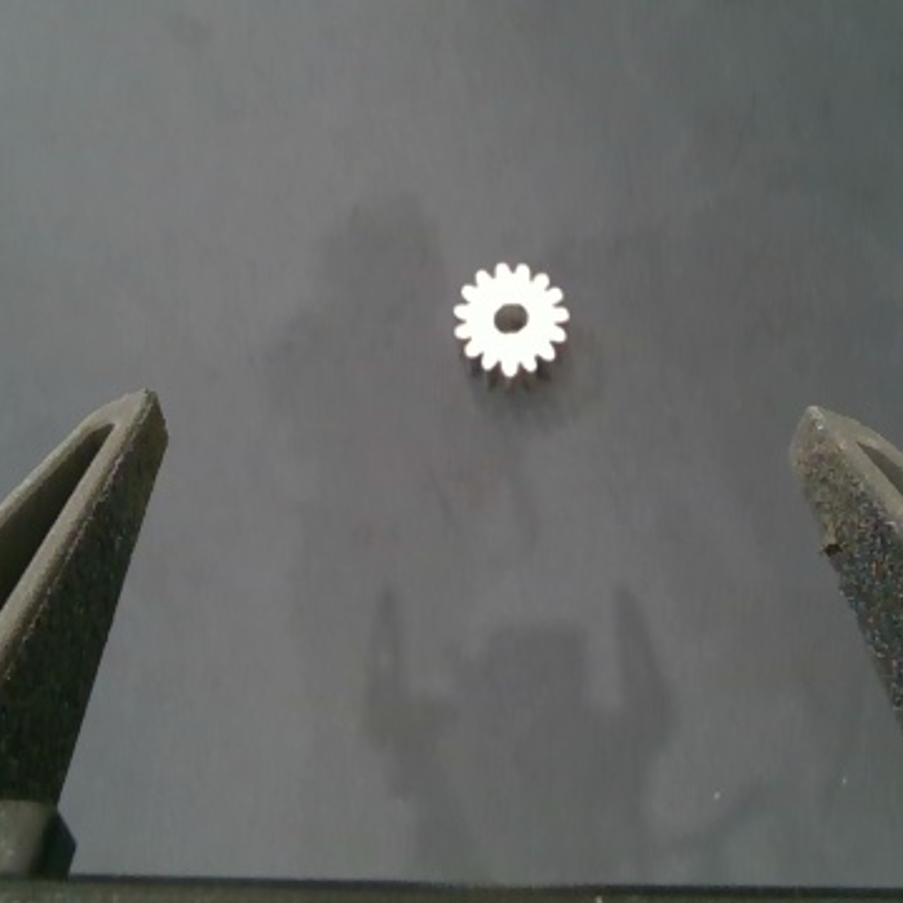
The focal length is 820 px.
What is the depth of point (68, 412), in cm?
41.6
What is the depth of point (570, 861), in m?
0.35
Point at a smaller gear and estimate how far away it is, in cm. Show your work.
Pixel: (507, 312)
Edges: (511, 269), (511, 377)
Size in pixels = 377 - 269 = 108 px
Real size ≈ 5.1 cm
Depth = focal length * real size / size in pixels = 820 * 5.1 / 108 = 38.7 cm
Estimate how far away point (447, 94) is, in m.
0.42
